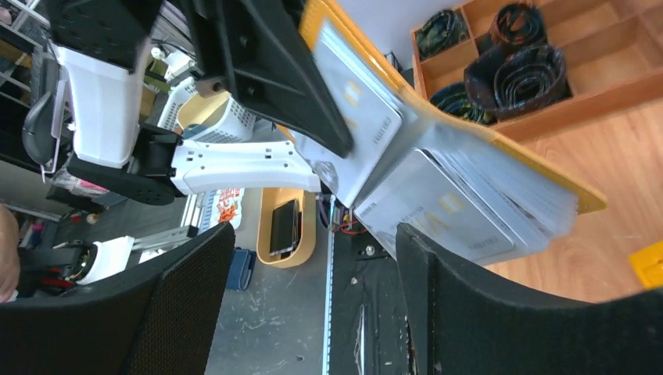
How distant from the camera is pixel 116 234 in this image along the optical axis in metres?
2.96

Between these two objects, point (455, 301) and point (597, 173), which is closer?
point (455, 301)

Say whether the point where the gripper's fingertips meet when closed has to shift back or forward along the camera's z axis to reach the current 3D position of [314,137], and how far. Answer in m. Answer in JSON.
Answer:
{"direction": "forward", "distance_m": 0.029}

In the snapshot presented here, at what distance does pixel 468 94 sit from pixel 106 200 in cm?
369.1

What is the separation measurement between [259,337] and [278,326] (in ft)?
0.14

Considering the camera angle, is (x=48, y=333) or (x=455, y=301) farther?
(x=455, y=301)

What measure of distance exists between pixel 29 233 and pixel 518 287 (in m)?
5.00

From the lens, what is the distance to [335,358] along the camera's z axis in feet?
1.52

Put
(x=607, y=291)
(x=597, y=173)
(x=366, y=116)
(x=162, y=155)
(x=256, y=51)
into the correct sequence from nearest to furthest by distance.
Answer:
1. (x=366, y=116)
2. (x=256, y=51)
3. (x=607, y=291)
4. (x=597, y=173)
5. (x=162, y=155)

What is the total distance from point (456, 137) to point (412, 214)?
48 mm

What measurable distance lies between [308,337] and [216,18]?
458mm

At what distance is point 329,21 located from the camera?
14.2 cm

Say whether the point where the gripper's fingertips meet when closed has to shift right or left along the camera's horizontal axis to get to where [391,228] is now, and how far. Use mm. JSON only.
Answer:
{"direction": "right", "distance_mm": 41}

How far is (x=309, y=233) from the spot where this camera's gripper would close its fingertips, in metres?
0.41

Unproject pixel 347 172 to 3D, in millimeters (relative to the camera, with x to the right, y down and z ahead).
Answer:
(11, -7, 187)

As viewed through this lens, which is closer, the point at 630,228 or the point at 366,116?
the point at 366,116

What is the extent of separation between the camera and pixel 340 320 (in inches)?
19.05

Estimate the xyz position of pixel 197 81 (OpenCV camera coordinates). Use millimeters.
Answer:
(-75, -59, 191)

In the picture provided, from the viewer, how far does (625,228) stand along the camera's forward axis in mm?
345

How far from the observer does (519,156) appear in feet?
0.44

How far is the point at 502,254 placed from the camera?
14.6 centimetres

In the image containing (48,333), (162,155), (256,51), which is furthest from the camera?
(162,155)

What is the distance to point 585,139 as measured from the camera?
402 mm

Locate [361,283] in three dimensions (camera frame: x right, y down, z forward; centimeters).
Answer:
(4.8, 14.2, 49.0)

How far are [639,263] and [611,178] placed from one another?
10.9 cm

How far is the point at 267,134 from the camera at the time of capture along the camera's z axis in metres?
0.78

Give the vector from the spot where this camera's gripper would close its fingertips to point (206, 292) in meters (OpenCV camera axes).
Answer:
(-0.036, 0.017, -0.035)
